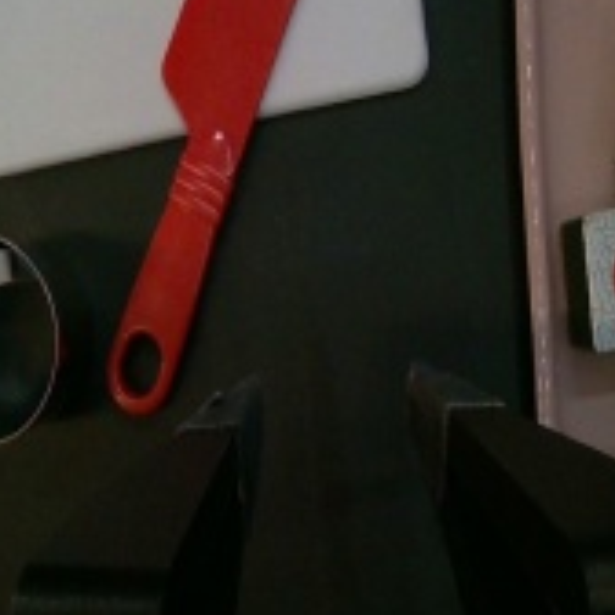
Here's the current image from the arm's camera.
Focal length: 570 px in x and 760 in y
Looking at this photo, what's the depth of the spot at pixel (507, 305)? No need to be exact.
219 mm
If I'm looking through this camera, how far away is the spot at pixel (481, 605)? No need to be exact.
109 mm
In this picture, how far from the camera is the spot at pixel (97, 129)? No need to be exact.
224 mm
